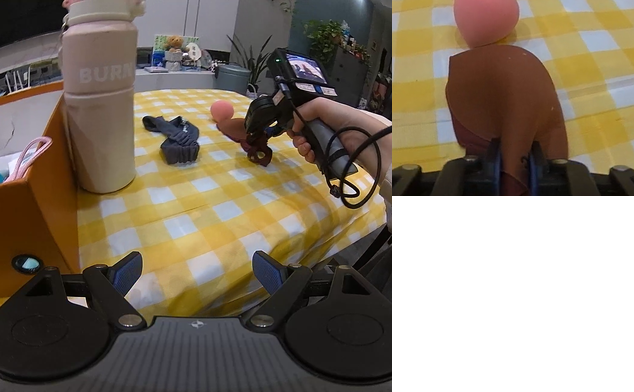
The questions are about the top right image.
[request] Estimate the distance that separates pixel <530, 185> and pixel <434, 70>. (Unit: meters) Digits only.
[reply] 0.122
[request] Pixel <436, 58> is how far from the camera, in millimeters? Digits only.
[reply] 199
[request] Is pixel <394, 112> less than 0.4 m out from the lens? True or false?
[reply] True.
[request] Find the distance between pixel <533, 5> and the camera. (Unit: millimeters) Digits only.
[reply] 244
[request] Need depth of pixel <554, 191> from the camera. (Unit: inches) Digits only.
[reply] 3.5
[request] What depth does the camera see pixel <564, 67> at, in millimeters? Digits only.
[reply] 204
